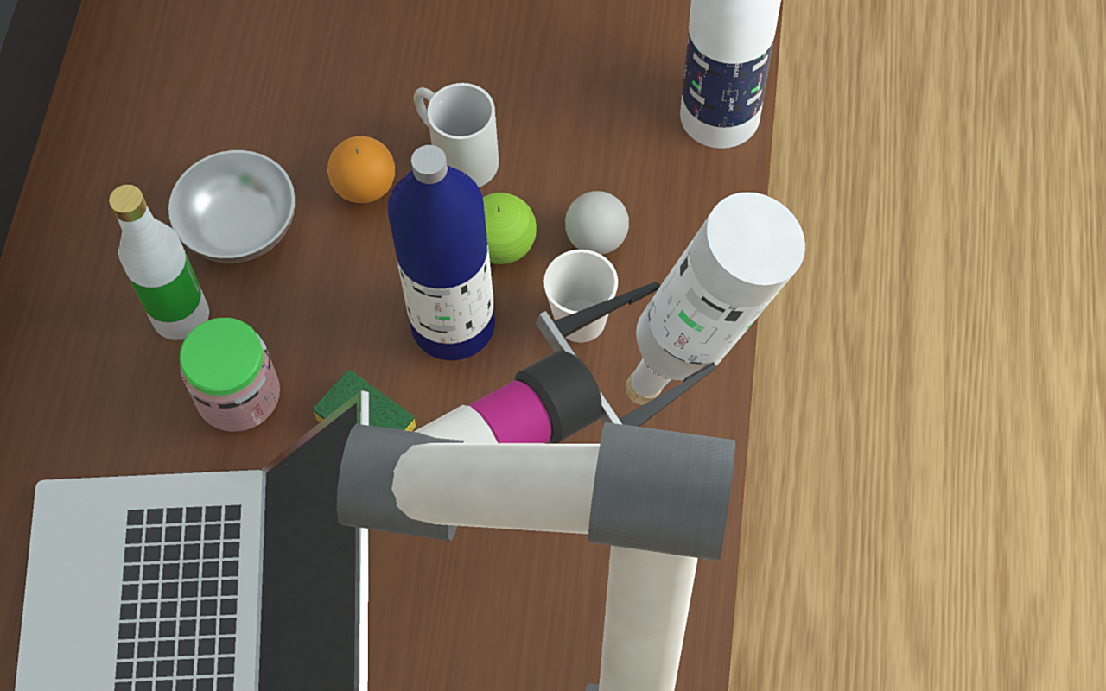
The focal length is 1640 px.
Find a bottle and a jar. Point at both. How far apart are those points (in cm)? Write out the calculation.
Bottle: pixel (157, 267), depth ≈ 157.4 cm
Jar: pixel (229, 374), depth ≈ 157.5 cm
Difference in the image plane ≈ 12.3 cm
Depth difference = 157.5 - 157.4 = 0.1 cm
Total distance = √(difference in the image plane² + depth difference²) = √(12.3² + 0.1²) = 12.3 cm
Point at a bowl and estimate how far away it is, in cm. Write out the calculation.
Location: (232, 206)
Opposite edges: (168, 206), (294, 206)
Span in pixels = 294 - 168 = 126 px
Physical span ≈ 13.0 cm
Distance from the camera = focal length × physical span / span in pixels = 1640 × 13.0 / 126 = 169.2 cm
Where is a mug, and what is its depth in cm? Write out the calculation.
Location: (462, 119)
Opposite edges: (431, 140), (496, 131)
Span in pixels = √((496 - 431)² + (140 - 131)²) = 66 px
Physical span ≈ 6.7 cm
Distance from the camera = focal length × physical span / span in pixels = 1640 × 6.7 / 66 = 166.5 cm
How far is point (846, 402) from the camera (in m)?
2.457
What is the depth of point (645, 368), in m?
1.414
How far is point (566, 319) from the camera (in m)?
1.307
